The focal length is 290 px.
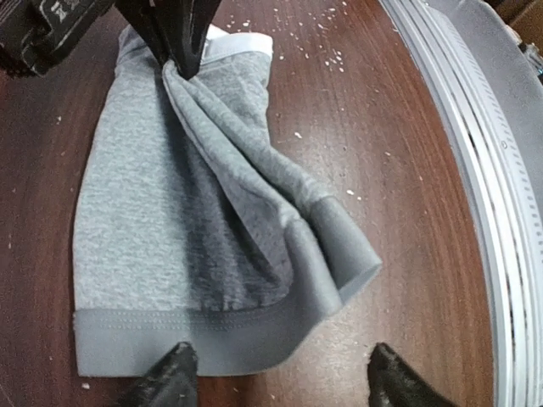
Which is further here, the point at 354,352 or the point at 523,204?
the point at 523,204

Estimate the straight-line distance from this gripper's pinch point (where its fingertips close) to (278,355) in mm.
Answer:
38

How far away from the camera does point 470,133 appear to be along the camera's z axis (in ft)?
0.817

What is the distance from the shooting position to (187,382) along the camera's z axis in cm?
8.2

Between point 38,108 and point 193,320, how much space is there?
17.5cm

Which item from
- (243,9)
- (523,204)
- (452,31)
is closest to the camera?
(243,9)

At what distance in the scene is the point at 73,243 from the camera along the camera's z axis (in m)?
0.120

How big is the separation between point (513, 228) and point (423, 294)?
0.515 ft

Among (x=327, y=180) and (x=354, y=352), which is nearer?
(x=354, y=352)

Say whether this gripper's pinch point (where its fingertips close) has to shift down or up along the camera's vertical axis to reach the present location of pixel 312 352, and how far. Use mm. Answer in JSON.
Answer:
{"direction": "down", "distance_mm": 24}

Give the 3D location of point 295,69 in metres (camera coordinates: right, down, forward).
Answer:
(0.013, -0.111, 0.204)

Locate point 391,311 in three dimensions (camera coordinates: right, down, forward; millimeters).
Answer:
(70, 62, 162)

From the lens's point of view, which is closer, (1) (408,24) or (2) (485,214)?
(2) (485,214)

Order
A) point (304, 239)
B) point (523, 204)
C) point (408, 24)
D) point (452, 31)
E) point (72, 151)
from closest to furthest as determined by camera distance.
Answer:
point (304, 239) < point (72, 151) < point (523, 204) < point (408, 24) < point (452, 31)

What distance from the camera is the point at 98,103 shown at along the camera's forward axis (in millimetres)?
153

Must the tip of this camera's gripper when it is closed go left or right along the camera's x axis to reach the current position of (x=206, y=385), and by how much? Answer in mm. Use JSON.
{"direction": "left", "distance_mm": 38}

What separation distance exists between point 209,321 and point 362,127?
169 mm

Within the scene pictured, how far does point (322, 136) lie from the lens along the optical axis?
18.9cm

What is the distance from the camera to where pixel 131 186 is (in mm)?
133

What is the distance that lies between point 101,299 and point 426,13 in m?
0.520

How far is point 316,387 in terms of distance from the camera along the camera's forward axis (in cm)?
13.7

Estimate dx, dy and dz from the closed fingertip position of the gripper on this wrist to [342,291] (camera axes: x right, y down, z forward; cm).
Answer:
(2.3, -2.2, 1.3)

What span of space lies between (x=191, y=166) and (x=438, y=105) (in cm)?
24.6

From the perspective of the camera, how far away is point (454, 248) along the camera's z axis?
0.193m

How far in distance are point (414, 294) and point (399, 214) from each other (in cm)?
5.6

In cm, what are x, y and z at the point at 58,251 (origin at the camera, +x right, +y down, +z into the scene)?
(-11.9, 2.1, 12.2)

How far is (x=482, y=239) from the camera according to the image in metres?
0.206
